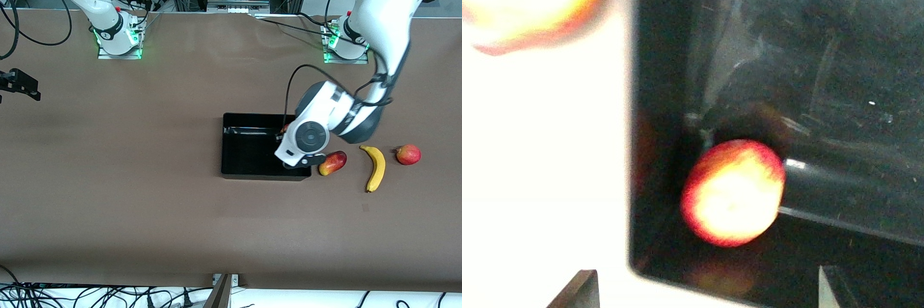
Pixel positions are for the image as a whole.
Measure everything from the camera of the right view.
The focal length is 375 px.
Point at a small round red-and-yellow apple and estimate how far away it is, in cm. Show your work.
Location: (732, 204)
Edge pixels: (718, 246), (746, 139)
Apparent size = sqrt((746 - 718)^2 + (246 - 139)^2) = 111 px
True size: about 8.6 cm
Distance = focal length * true size / apparent size = 375 * 8.6 / 111 = 29.1 cm
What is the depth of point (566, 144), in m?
0.358
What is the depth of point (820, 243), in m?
0.303
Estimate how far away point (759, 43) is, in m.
0.274
